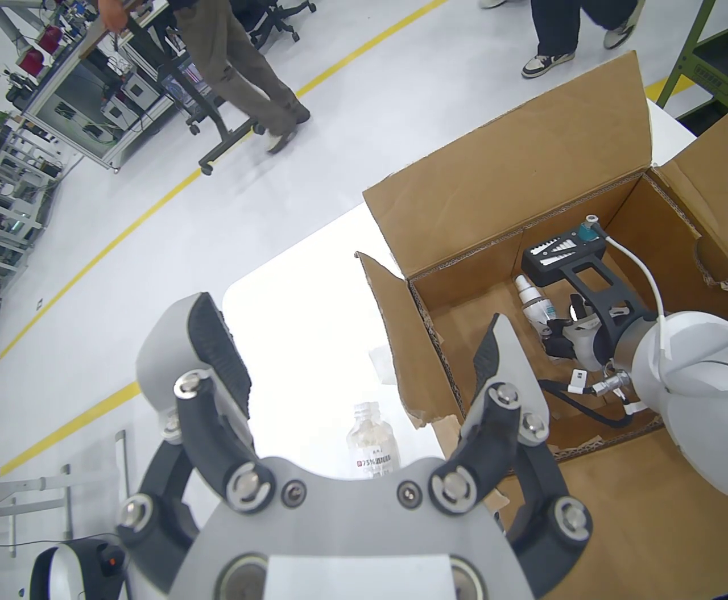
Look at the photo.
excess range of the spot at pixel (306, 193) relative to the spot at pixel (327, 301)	1.0 m
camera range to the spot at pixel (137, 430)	1.5 m
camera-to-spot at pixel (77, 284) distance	2.4 m
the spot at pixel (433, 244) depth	0.3 m
